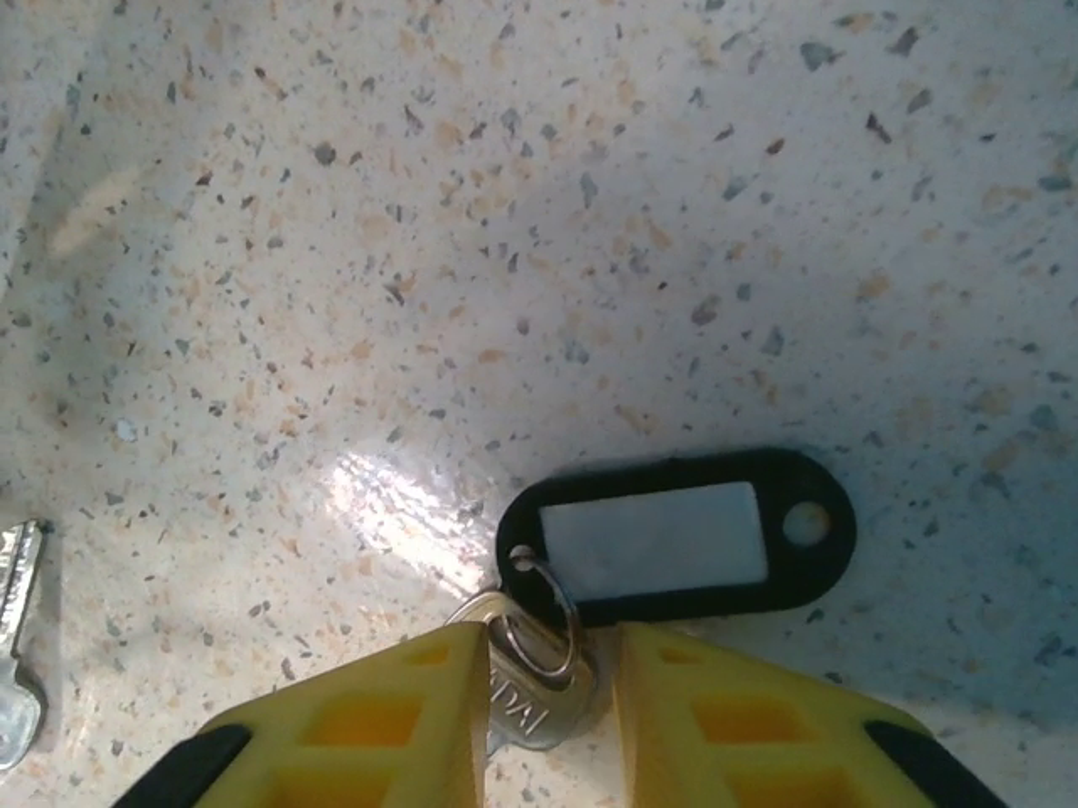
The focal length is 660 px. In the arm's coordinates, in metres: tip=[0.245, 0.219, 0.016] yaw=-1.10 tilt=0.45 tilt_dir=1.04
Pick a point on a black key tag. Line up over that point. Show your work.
Black key tag: at (747, 531)
Where the gripper would land: (560, 639)
Offset right in the image ≈ 0.027 m
Offset up in the image ≈ 0.018 m
Image right, in the arm's axes = (cos(yaw), sin(yaw)) = (cos(-1.10), sin(-1.10)) = (0.454, -0.891)
Image up, in the arm's axes = (-sin(yaw), cos(yaw)) = (0.891, 0.454)
Move = offset right × image right + offset up × image up = 0.027 × (0.454, -0.891) + 0.018 × (0.891, 0.454) = (0.028, -0.016) m
New position = tip + move = (0.245, 0.219) + (0.028, -0.016) = (0.273, 0.203) m
Length of the move = √(0.028² + (-0.016)²) = 0.032 m
Lined up already (within 0.02 m)? 0.032 ≥ 0.02, so no
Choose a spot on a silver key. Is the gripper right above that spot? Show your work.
Silver key: at (536, 711)
Where the gripper would land: (560, 639)
Offset right in the image ≈ -0.004 m
Offset up in the image ≈ -0.012 m
Image right, in the arm's axes = (cos(yaw), sin(yaw)) = (cos(-1.10), sin(-1.10)) = (0.454, -0.891)
Image up, in the arm's axes = (-sin(yaw), cos(yaw)) = (0.891, 0.454)
Move = offset right × image right + offset up × image up = -0.004 × (0.454, -0.891) + (-0.012) × (0.891, 0.454) = (-0.013, -0.002) m
New position = tip + move = (0.245, 0.219) + (-0.013, -0.002) = (0.232, 0.217) m
Length of the move = √((-0.013)² + (-0.002)²) = 0.013 m
Lined up (within 0.02 m)? 0.013 < 0.02, so yes
